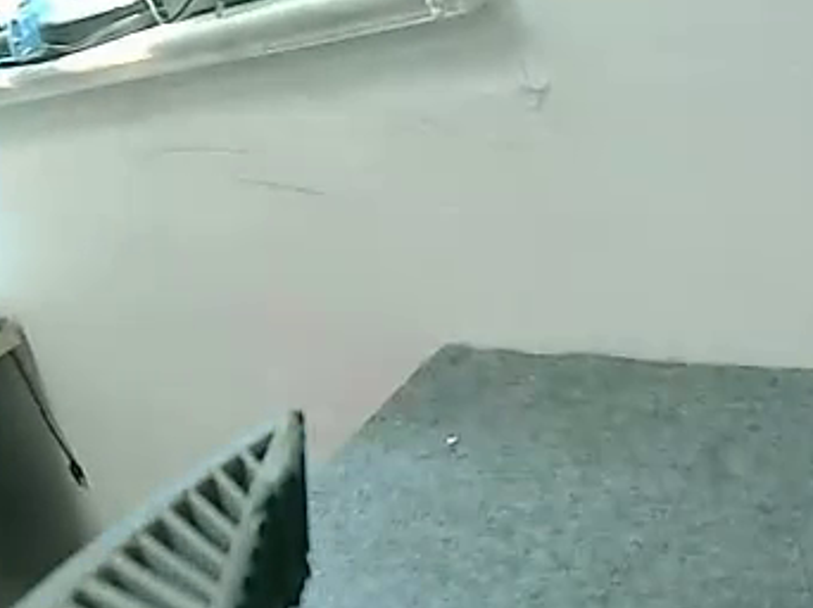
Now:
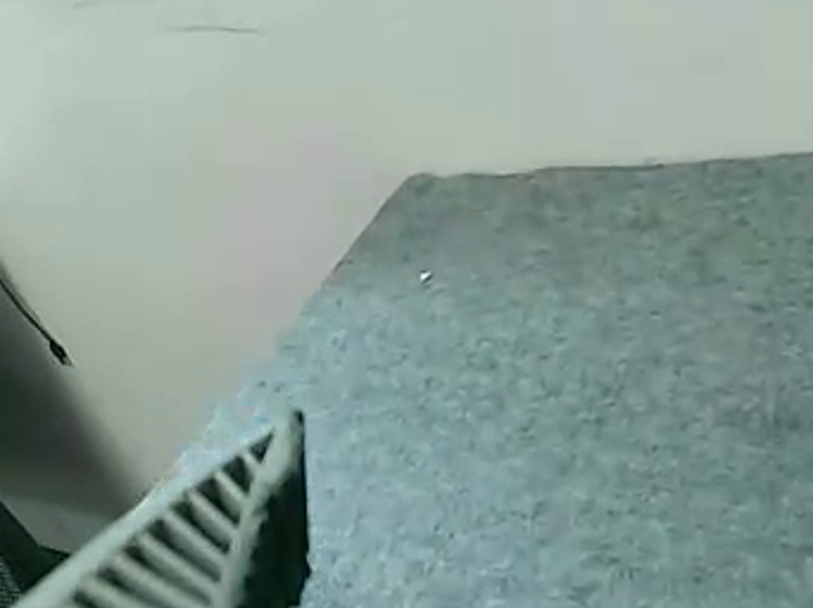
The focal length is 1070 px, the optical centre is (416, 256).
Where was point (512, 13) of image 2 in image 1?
[560, 208]
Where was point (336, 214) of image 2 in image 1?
[371, 370]
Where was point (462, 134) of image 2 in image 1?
[501, 310]
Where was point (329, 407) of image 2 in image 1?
[349, 554]
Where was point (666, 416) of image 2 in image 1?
[669, 601]
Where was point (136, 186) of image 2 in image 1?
[185, 320]
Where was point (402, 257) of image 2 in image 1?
[432, 420]
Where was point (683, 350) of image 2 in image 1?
[690, 540]
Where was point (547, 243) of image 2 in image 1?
[571, 422]
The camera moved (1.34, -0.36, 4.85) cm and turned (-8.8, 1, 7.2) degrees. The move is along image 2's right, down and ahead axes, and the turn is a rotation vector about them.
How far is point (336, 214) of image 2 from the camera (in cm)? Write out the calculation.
Same point in image 1: (371, 370)
Lens distortion: small
With the camera's turn undone = (371, 370) rotated by (8.8, -1, -7.2) degrees = (357, 212)
Shift in x = 357 - 336 = 21 px
Pixels from centre = 357 - 416 = -59 px
Depth = (focal length * move right - pixels from centre * move ahead) / shift = (1070 * 1.34 - (-59) * 4.85) / 21 = (1433.8 - (-286.15)) / 21 = 1719.95 / 21 = 81.9 cm
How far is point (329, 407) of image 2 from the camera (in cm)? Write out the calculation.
Same point in image 1: (349, 554)
Lens distortion: small
With the camera's turn undone = (349, 554) rotated by (8.8, -1, -7.2) degrees = (359, 390)
Shift in x = 359 - 329 = 30 px
Pixels from centre = 359 - 416 = -57 px
Depth = (focal length * move right - pixels from centre * move ahead) / shift = (1070 * 1.34 - (-57) * 4.85) / 30 = (1433.8 - (-276.45)) / 30 = 1710.25 / 30 = 57.0 cm
